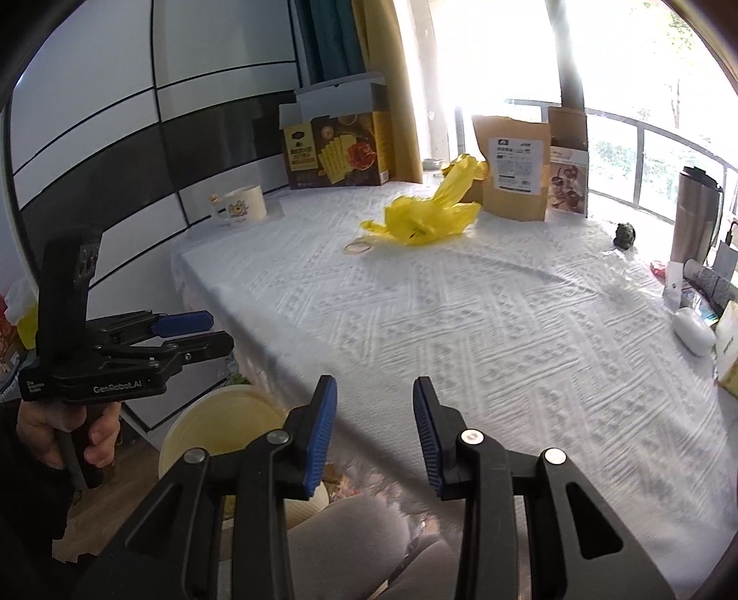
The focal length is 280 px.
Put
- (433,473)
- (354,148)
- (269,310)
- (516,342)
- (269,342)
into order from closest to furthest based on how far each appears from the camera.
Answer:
(433,473) < (516,342) < (269,342) < (269,310) < (354,148)

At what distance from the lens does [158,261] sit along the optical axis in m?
0.685

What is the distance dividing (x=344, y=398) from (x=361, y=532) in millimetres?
186

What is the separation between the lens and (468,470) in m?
0.067

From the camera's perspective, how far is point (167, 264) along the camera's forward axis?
712mm

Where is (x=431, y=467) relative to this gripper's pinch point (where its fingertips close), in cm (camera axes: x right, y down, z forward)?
(1.7, 1.2, -5.4)

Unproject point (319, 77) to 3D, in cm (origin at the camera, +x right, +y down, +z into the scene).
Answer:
(-18.5, -80.6, 73.0)

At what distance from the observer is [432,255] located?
35.0cm

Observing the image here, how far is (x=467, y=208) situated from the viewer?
0.367m

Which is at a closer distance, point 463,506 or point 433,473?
point 433,473

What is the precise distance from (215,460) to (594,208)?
2.385ft

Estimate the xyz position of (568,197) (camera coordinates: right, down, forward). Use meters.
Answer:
(0.359, -0.205, 0.399)

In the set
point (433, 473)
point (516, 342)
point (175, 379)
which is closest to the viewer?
point (433, 473)

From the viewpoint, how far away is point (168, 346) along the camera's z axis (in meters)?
0.146

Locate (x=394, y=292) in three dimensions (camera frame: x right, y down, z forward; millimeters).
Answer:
(22, -17, 292)

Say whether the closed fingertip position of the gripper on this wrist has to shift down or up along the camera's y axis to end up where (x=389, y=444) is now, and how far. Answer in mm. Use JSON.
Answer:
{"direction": "down", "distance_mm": 45}

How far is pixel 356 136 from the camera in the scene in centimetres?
66.1

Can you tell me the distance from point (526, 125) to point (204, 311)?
51.9 cm

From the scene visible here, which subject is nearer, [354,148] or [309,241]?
[309,241]

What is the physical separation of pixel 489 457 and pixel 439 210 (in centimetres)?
33.0

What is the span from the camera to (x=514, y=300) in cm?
25.2

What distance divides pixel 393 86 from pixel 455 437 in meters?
0.840

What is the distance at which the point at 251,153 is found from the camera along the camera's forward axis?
2.614 ft

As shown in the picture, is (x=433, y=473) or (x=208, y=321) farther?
(x=208, y=321)

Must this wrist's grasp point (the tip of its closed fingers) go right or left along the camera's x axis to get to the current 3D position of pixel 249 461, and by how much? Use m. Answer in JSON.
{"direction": "left", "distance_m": 0.035}

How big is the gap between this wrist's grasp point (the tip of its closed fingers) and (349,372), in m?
0.084

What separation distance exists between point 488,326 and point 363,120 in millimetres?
657
